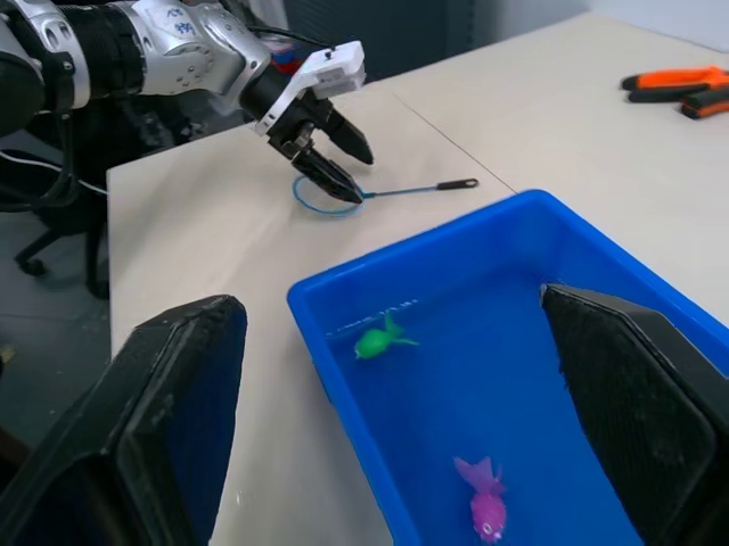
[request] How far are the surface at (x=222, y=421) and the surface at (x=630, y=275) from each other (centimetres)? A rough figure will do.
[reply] 26 cm.
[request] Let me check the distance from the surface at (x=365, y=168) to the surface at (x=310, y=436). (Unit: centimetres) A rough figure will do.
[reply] 32 cm.
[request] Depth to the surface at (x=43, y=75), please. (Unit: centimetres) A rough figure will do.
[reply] 29 cm.
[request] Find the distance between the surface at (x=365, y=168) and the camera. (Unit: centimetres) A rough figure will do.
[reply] 52 cm.
